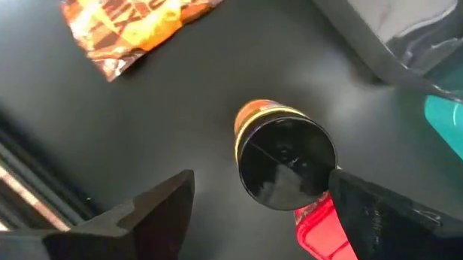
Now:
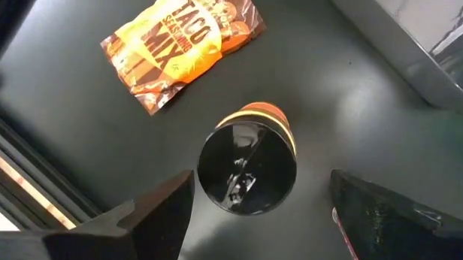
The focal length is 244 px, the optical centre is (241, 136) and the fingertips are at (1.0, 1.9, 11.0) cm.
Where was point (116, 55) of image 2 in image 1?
[74, 19]
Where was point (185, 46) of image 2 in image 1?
[143, 11]
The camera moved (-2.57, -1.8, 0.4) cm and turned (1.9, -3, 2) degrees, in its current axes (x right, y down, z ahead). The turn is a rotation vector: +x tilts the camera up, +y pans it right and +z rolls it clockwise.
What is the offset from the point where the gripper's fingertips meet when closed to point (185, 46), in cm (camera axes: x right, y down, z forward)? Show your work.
Match in image 1: (143, 11)
Lens distortion: small
Without the rotation = (143, 11) rotated by (-1.9, 3, -2) degrees = (155, 26)
Disparity in x = 155 - 185 = -30 px
Pixels from centre = 155 - 241 = -86 px
Depth = (focal length × move right - pixels from centre × move ahead) / disparity = (244 × (-2.57) - (-86) × 0.4) / (-30) = (-627.08 - (-34.4)) / (-30) = -592.68 / (-30) = 19.8 cm
Right of the camera = (x - centre x) × depth / focal length = (185 - 241) × 19.8 / 244 = -4.5 cm
Down from the camera = (y - centre y) × depth / focal length = (46 - 136) × 19.8 / 244 = -7.3 cm
Offset = (right, down, depth) - fingertips = (-4.5, -7.3, 19.8) - (1.0, 1.9, 11.0) = (-5.5, -9.2, 8.8) cm
Would the fingertips close on that exact spot? no
